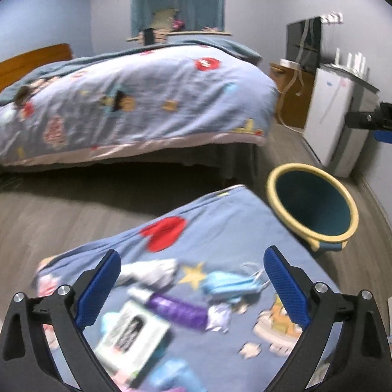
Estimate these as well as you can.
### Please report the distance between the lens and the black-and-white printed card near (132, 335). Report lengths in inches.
7.6 inches

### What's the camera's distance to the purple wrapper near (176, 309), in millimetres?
228 millimetres

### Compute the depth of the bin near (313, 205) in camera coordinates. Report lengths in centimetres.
50.4 centimetres

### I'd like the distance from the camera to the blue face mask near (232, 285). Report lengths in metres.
0.250 metres

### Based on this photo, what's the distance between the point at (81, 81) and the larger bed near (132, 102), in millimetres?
281 millimetres

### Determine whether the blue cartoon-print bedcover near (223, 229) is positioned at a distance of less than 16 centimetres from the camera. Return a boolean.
false

